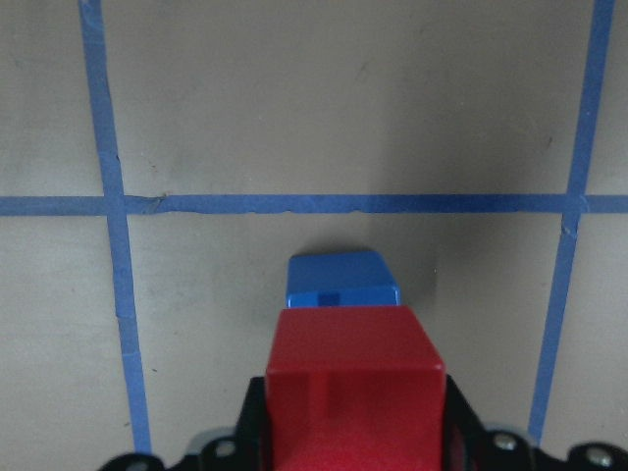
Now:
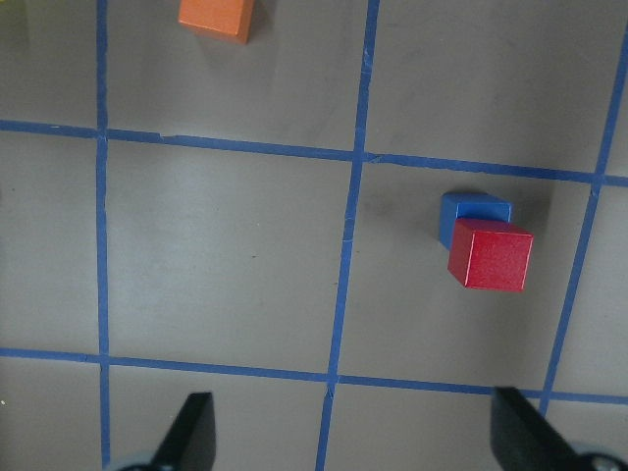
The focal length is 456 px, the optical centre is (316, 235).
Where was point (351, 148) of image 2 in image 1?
[99, 191]
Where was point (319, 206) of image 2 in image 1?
[64, 300]
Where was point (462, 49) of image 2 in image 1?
out of view
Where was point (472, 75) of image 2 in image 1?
[308, 26]
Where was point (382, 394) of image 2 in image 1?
out of view
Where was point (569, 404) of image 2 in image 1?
out of view
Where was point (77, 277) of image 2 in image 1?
out of view
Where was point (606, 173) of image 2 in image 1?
[589, 191]
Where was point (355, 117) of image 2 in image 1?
[92, 131]
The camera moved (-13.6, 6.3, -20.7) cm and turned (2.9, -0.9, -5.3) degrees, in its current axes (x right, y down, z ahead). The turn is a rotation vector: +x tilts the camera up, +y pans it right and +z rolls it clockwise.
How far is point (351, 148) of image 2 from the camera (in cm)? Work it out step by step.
Same point in image 1: (99, 191)
Lens distortion: small
With the camera's turn undone = (99, 191) rotated by (-2.9, 0.9, 5.3) degrees = (113, 195)
Disparity in x = 113 - 351 = -238 px
Pixels from centre = 113 - 316 = -203 px
Depth = (focal length × move right - pixels from centre × move ahead) / disparity = (456 × (-13.6) - (-203) × (-20.7)) / (-238) = (-6201.6 - 4202.1) / (-238) = -10403.7 / (-238) = 43.7 cm
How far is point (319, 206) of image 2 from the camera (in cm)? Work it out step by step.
Same point in image 1: (64, 300)
Lens distortion: small
With the camera's turn undone = (64, 300) rotated by (-2.9, 0.9, 5.3) degrees = (66, 300)
Disparity in x = 66 - 319 = -253 px
Pixels from centre = 66 - 316 = -250 px
Depth = (focal length × move right - pixels from centre × move ahead) / disparity = (456 × (-13.6) - (-250) × (-20.7)) / (-253) = (-6201.6 - 5175) / (-253) = -11376.6 / (-253) = 45.0 cm
